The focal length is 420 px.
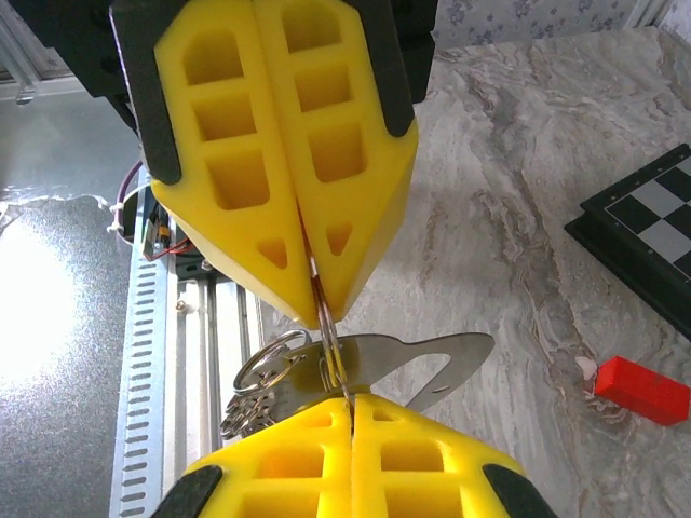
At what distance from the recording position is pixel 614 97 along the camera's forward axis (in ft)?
1.979

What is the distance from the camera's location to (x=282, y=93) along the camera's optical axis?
0.258ft

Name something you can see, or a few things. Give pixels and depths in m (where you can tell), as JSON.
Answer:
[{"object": "round ring", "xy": [262, 357]}, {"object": "keyring", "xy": [253, 382]}, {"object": "flat silvery key", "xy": [469, 351]}, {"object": "black-and-white chessboard", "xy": [648, 232], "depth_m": 0.420}]

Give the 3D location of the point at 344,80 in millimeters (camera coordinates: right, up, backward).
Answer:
(0, 35, -82)

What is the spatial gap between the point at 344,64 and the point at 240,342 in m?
0.356

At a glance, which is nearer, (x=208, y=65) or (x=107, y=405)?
(x=208, y=65)

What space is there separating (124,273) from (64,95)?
34.6cm

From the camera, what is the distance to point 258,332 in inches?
15.97

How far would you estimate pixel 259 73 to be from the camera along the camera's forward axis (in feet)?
0.258

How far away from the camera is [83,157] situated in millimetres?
533

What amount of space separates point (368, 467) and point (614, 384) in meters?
0.368

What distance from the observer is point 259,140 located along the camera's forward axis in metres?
0.078

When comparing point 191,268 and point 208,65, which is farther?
point 191,268

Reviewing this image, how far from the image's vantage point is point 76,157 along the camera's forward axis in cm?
53.3

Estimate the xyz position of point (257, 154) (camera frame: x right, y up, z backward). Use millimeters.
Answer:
(-17, 19, -78)

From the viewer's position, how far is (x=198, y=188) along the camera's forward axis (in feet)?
0.252

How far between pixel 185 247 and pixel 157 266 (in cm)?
3.7

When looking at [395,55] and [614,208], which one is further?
[614,208]
